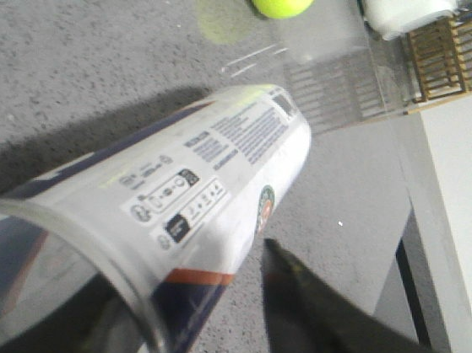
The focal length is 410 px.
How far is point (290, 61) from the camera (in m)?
0.465
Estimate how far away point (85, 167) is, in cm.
12.5
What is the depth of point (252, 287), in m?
0.304
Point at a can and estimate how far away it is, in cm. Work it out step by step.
Location: (160, 212)
Edges: (96, 151), (187, 349)
Span in the image = sqrt((187 - 96)^2 + (349 - 151)^2) = 218 px
Real span: about 6.8 cm
Distance from the camera = focal length * real span / span in the image = 410 * 6.8 / 218 = 12.8 cm
